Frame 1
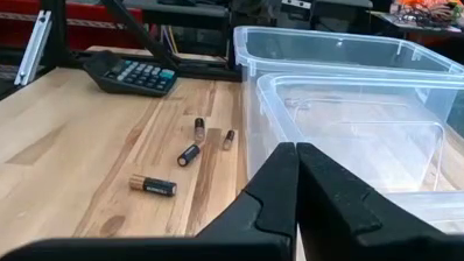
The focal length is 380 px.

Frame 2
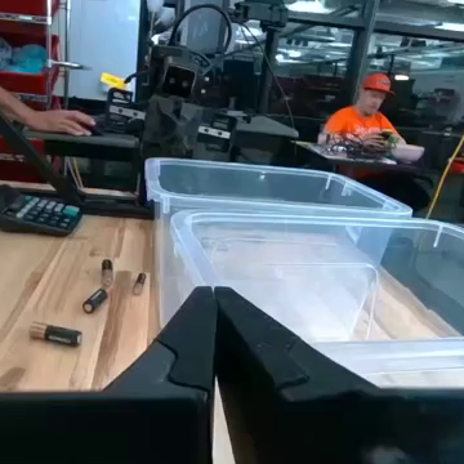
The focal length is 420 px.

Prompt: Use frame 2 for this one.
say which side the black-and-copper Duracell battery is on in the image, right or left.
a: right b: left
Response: b

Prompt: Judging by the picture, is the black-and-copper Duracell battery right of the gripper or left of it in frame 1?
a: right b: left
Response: b

